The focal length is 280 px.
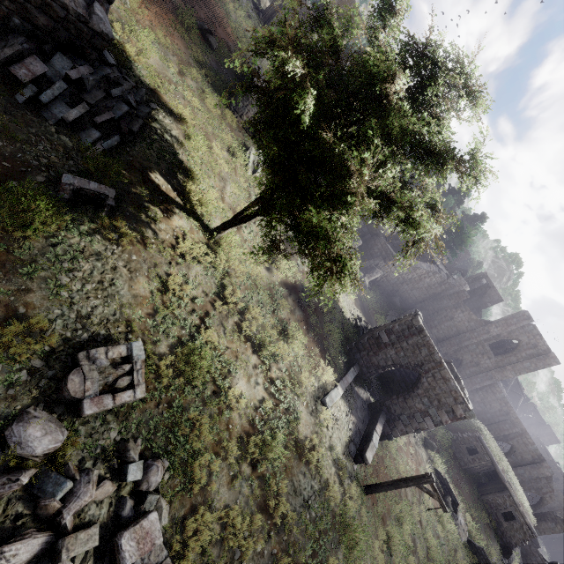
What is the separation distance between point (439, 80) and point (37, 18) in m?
10.7

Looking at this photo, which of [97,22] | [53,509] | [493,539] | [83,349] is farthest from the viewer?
[493,539]

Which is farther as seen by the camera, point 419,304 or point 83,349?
point 419,304

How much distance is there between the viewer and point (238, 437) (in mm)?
9203

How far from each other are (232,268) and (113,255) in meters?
5.25

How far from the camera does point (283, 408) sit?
11.2m

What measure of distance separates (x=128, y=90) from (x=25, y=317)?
30.7 feet

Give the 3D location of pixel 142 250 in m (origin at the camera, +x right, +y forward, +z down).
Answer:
(-4.37, 8.83, -0.98)

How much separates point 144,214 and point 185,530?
351 inches

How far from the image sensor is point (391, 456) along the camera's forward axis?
18484 mm

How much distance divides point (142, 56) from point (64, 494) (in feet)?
52.4

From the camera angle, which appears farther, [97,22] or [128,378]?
[97,22]

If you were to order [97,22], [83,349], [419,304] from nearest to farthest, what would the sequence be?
1. [83,349]
2. [97,22]
3. [419,304]

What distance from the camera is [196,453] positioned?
25.8 ft

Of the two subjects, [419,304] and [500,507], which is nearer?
[500,507]

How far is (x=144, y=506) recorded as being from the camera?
20.2ft

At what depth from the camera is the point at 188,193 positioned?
11.7 meters

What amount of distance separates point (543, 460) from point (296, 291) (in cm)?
3519

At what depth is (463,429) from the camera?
26.5 meters

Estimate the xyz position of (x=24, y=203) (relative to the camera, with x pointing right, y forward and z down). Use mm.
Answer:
(-5966, 6527, -1826)

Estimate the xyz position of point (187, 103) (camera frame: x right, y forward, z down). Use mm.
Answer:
(-4931, 14680, -9289)

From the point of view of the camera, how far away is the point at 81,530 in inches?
201

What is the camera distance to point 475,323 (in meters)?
32.4
